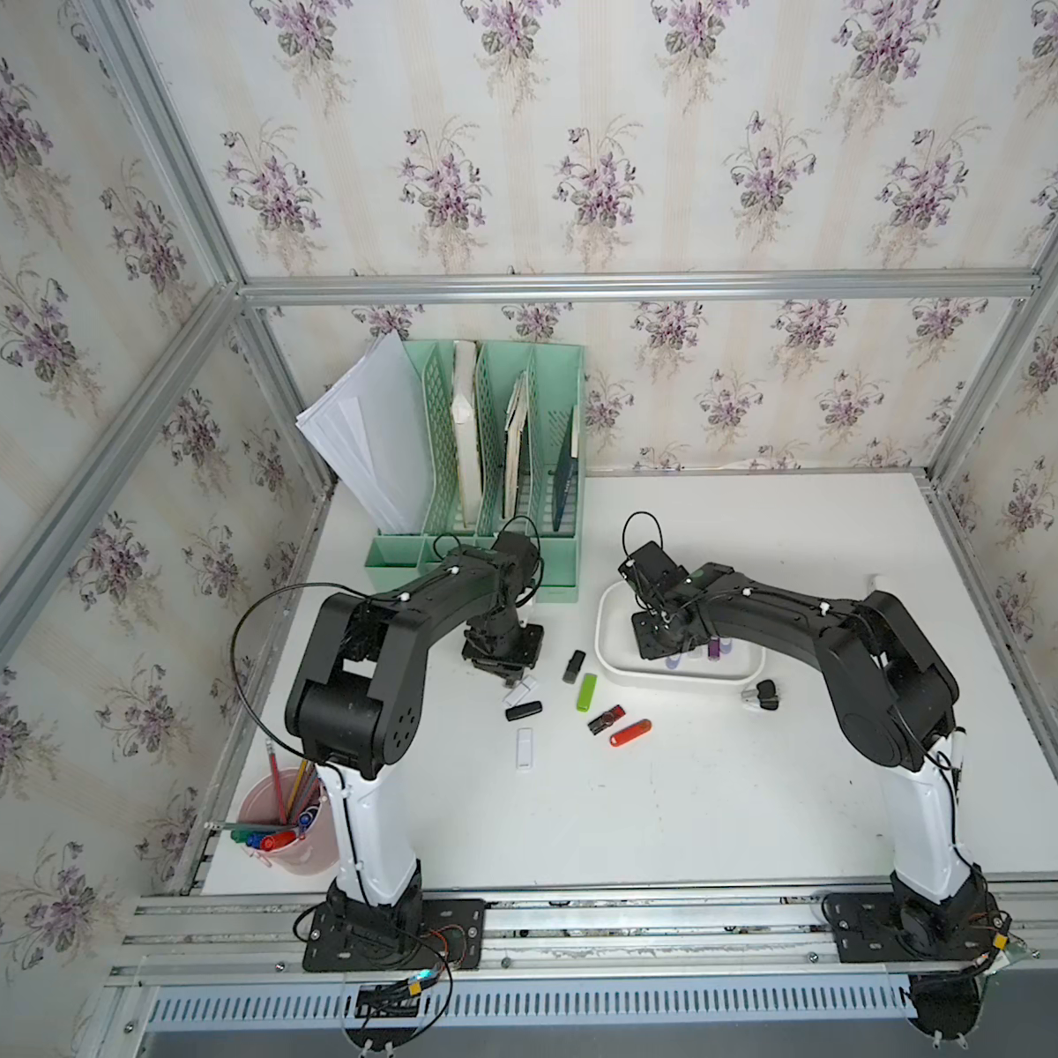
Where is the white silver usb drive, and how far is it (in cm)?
(486, 725), 91.3 cm
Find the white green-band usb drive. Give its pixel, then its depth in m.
(582, 773), 0.871 m
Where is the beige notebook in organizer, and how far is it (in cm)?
(517, 412), 102.0 cm
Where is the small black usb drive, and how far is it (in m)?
(574, 666), 0.970 m
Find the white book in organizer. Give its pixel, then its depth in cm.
(465, 390), 96.5 cm
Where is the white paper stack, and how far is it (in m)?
(374, 426), 0.966 m
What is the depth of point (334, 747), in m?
0.52
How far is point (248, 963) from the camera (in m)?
0.73
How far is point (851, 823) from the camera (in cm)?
83.5
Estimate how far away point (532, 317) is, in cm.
104.0
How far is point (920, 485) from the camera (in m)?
1.24
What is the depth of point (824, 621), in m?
0.58
